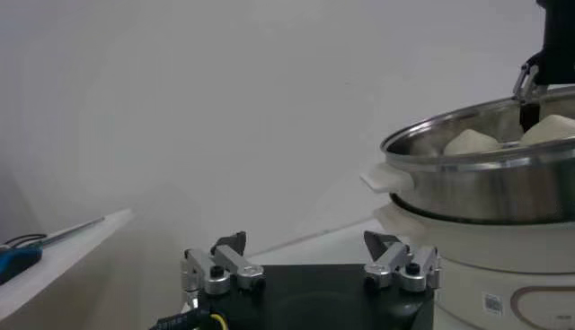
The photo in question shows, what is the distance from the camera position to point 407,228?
0.349 m

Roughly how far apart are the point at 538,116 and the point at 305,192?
439 mm

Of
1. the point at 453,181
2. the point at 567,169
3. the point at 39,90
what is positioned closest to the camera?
the point at 567,169

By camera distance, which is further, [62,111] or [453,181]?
[62,111]

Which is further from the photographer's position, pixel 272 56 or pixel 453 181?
pixel 272 56

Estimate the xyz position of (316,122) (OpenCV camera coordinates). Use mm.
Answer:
(65, -106, 666)

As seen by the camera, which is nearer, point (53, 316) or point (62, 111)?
point (62, 111)

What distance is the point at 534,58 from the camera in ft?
1.328

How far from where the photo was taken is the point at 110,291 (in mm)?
693

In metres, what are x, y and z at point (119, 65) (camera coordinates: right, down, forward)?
(-0.350, -0.219, 0.614)

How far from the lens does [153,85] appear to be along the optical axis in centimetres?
62.6

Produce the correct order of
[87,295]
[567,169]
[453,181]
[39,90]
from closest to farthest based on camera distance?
[567,169], [453,181], [39,90], [87,295]

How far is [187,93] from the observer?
0.634 meters

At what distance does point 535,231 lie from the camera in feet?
0.859

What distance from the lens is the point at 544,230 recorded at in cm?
25.8

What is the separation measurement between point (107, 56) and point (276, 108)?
1.201 ft

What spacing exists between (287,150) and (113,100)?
1.263ft

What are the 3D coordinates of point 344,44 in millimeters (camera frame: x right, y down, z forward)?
(123, -272, 641)

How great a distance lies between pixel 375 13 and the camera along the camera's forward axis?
63.4cm

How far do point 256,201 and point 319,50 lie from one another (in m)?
0.363

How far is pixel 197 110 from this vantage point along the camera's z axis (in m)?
0.642

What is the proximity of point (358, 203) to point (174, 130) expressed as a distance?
450mm

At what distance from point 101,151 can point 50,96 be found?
0.481ft
